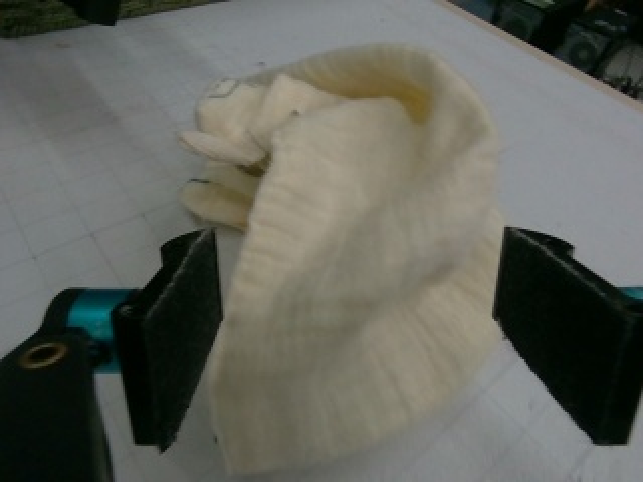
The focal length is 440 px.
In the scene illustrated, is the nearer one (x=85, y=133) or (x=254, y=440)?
(x=254, y=440)

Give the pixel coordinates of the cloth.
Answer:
(370, 201)

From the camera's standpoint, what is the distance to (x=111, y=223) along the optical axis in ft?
0.666

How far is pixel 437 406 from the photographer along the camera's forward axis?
0.167 meters

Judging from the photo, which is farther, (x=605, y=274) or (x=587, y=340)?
(x=605, y=274)

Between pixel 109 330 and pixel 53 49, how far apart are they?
306 millimetres

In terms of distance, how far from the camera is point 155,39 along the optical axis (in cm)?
32.6

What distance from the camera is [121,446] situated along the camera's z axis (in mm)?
143

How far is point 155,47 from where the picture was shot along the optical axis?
12.50 inches

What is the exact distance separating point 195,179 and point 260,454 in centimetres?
14.3

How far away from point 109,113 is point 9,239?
0.104m

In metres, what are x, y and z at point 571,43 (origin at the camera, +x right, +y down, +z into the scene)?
(0.836, -0.662, 1.466)

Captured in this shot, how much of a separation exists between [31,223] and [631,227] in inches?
12.81

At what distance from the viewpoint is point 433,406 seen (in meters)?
0.165

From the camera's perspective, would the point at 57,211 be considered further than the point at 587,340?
Yes

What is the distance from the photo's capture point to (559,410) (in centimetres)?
17.6

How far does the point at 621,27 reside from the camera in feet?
4.649

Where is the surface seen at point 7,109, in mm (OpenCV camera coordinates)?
(-181, -76, 245)
